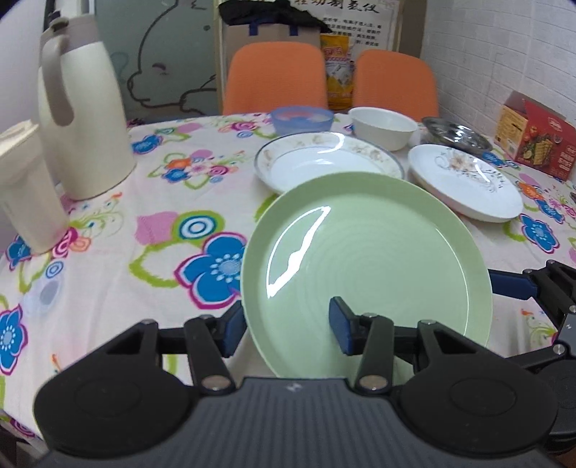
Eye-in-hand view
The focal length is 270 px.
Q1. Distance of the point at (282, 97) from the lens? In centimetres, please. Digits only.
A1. 82.8

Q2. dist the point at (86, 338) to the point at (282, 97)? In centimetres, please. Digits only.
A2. 88.7

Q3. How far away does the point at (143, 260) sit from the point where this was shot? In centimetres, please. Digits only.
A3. 21.6

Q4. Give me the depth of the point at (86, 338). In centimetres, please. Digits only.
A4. 15.3

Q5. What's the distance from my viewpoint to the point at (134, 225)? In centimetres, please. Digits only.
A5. 25.0

